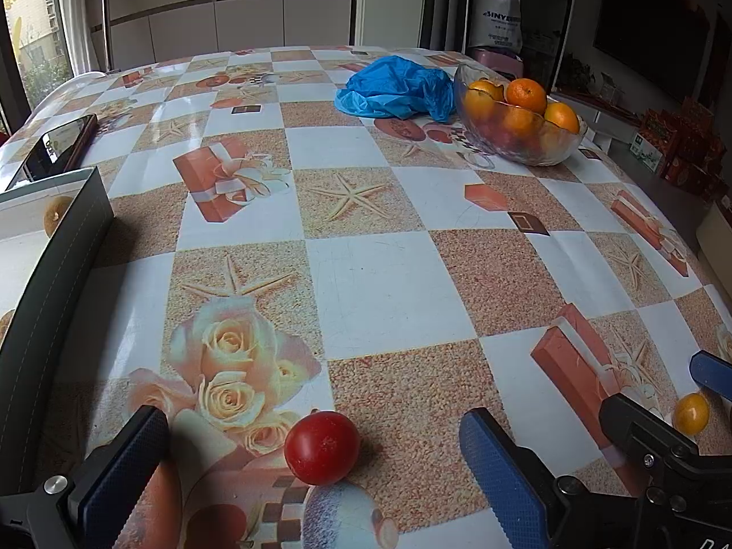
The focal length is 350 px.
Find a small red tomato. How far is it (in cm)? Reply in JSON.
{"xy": [321, 446], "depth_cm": 9.4}
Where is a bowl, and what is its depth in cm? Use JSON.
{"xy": [515, 133], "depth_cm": 21.1}
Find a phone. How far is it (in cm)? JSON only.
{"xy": [60, 148], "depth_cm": 24.6}
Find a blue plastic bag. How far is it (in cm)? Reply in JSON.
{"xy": [394, 86], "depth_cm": 25.8}
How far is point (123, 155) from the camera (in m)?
0.24
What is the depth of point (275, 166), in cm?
21.3
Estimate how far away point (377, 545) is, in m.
0.09
